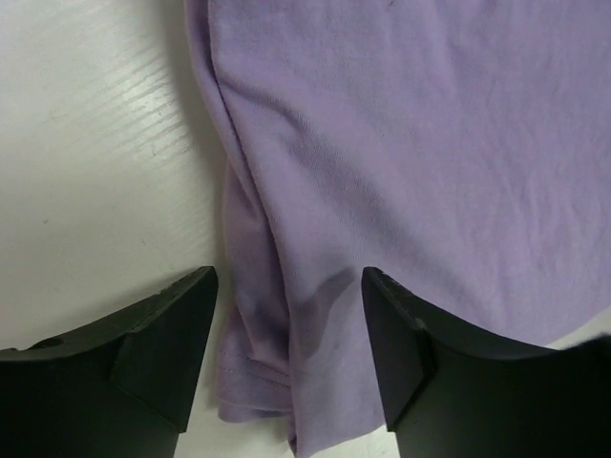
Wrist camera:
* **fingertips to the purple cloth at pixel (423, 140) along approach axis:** 5.6 centimeters
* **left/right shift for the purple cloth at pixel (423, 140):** 6.1 centimeters right
